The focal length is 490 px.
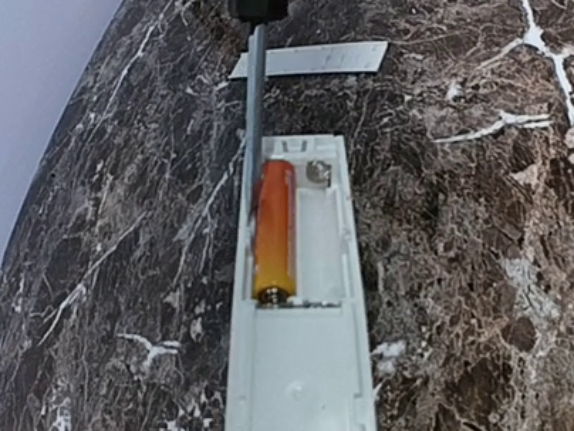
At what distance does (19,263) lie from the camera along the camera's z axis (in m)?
0.505

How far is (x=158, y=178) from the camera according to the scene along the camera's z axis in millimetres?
414

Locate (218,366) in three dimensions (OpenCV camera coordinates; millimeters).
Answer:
(-43, 93, 290)

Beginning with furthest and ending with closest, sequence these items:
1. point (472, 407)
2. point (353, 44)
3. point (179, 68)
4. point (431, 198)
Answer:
point (179, 68)
point (353, 44)
point (431, 198)
point (472, 407)

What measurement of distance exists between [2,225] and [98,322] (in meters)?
0.308

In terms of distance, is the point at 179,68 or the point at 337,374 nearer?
the point at 337,374

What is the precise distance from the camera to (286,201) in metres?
0.123

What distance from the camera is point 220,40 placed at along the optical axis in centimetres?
46.9

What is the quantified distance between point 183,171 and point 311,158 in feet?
0.916

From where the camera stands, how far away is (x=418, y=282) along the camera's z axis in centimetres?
24.5

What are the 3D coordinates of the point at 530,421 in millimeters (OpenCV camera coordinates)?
(107, 90, 183)

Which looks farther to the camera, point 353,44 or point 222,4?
point 222,4

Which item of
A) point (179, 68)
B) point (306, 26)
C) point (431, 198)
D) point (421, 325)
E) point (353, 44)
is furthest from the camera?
point (179, 68)

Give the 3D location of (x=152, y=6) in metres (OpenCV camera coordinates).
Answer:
(-0.189, -0.295, 0.629)

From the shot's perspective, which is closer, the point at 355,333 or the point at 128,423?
the point at 355,333

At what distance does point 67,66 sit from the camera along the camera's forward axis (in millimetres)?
674

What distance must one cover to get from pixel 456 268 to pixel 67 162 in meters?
0.472

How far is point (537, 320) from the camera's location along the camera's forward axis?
0.664 ft

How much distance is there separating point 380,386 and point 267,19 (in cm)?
19.1

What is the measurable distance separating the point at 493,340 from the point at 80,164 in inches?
18.40

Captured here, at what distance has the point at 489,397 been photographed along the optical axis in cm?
19.9

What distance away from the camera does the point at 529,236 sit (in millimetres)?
222

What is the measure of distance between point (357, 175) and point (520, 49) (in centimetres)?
13.4
